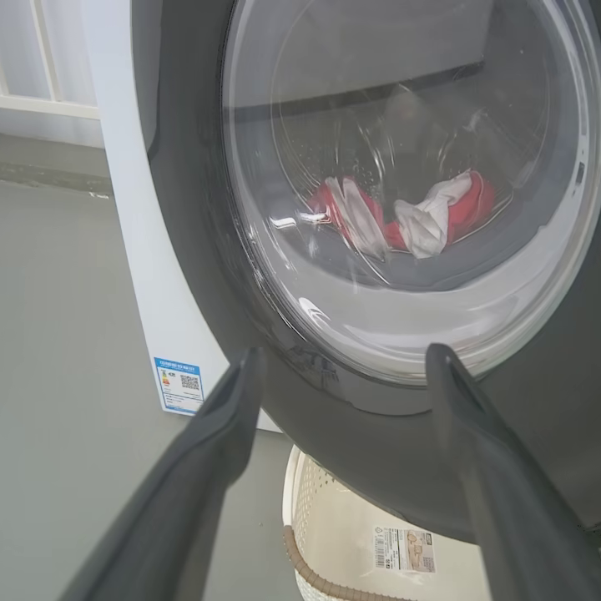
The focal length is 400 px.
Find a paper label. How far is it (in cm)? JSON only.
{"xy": [402, 545], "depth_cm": 51.3}
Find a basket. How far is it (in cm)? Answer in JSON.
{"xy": [366, 558], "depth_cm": 49.9}
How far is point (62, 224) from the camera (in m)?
1.107
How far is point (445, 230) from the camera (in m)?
0.486
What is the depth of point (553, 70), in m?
0.347
